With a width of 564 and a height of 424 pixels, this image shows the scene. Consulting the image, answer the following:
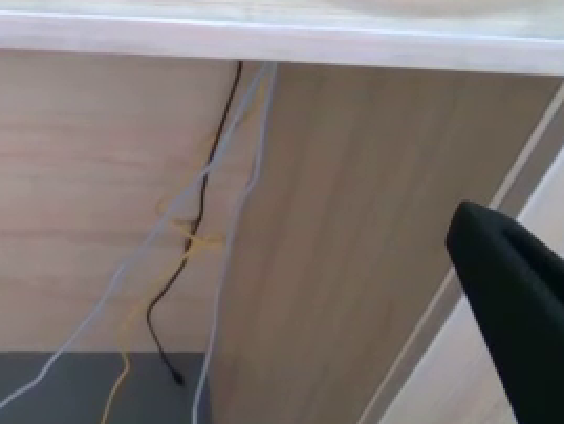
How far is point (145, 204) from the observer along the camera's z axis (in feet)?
3.444

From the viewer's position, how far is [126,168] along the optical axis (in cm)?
99.6

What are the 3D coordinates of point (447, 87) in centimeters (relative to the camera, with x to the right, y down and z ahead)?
(11.1, -8.6, 52.6)

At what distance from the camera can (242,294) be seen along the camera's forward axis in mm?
1052

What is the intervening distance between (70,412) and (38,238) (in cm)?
33.1

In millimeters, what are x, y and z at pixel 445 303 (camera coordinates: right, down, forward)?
(108, 63, 508)

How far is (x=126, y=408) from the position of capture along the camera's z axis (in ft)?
3.960

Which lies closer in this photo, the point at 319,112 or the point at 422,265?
the point at 422,265

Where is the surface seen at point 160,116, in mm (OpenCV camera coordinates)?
(-164, -128, 946)

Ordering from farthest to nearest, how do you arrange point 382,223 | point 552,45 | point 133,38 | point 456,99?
point 382,223, point 456,99, point 552,45, point 133,38

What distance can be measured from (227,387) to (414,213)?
2.178ft

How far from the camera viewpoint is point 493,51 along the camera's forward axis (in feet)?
1.143

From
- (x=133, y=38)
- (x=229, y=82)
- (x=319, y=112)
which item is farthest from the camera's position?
(x=229, y=82)

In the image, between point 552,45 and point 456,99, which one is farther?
point 456,99

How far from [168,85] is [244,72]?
0.322ft

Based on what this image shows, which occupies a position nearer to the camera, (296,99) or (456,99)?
(456,99)

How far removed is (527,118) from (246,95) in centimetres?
53.8

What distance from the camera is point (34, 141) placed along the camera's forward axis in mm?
936

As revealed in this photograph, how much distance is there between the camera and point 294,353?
2.672ft

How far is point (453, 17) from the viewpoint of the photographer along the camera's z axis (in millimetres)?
354

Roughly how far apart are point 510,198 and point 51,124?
661 millimetres

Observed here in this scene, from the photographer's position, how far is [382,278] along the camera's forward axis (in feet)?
1.983

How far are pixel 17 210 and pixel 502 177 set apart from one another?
768mm
